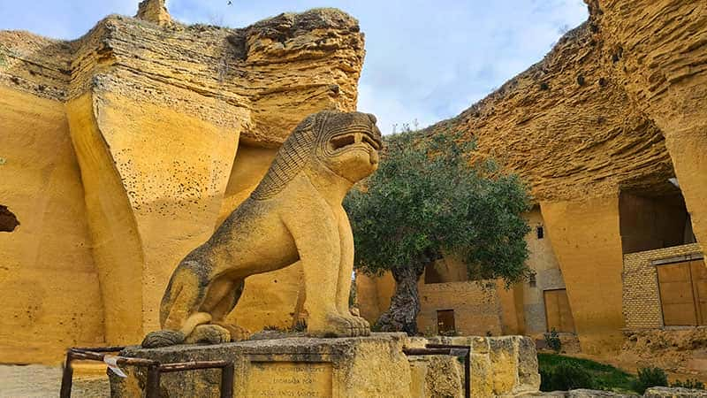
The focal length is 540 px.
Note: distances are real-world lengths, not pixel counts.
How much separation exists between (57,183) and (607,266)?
13.3 meters

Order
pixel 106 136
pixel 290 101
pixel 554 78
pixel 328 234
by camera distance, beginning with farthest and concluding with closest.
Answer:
pixel 554 78
pixel 290 101
pixel 106 136
pixel 328 234

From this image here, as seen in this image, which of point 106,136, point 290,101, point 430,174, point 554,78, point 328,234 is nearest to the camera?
point 328,234

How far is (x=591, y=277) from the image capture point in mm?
15086

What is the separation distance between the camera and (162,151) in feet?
27.7

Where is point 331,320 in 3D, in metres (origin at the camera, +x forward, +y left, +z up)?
(3.72, 0.15, -0.83)

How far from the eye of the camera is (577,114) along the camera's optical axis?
50.2ft

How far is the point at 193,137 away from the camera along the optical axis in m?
8.87

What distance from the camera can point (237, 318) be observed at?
927 cm

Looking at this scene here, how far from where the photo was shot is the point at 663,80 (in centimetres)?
1013

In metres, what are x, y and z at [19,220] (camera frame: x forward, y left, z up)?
(8.39, 5.17, -0.33)

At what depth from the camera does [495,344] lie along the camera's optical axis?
227 inches

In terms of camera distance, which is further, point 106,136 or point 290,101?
point 290,101

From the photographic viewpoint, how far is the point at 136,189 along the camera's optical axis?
8039mm

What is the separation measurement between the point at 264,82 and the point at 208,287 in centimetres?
627

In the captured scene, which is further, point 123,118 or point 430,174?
point 430,174

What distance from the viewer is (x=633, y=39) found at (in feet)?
34.6

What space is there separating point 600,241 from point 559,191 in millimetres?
1933

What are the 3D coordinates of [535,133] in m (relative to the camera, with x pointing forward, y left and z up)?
(16.61, -5.56, 1.99)

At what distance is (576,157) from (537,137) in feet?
4.61

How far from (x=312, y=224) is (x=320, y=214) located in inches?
3.6

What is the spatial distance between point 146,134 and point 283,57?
9.70 feet

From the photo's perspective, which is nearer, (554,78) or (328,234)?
(328,234)
